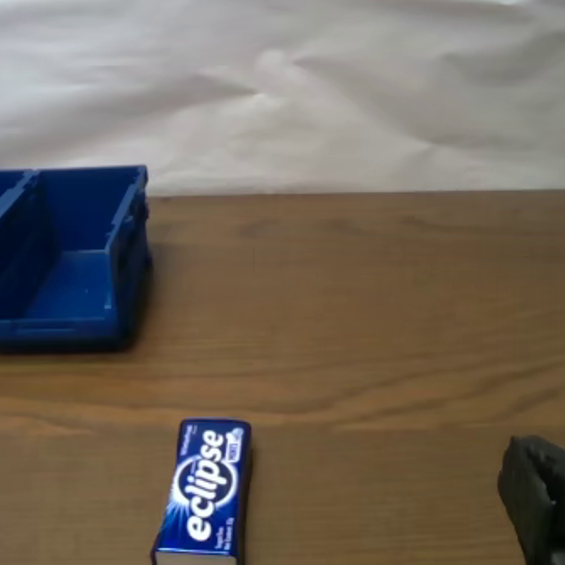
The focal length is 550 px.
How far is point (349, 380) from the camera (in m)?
0.36
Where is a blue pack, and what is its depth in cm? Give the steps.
Position in the image: (203, 530)
Edges: (171, 489), (245, 496)
Size in the image = √((245 − 171)² + (496 − 489)²) = 74 px
Actual size ≈ 3.5 cm
Distance from the camera = focal length × actual size / size in the image = 550 × 3.5 / 74 = 26.0 cm
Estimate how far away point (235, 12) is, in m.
0.51
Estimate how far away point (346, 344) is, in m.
0.39
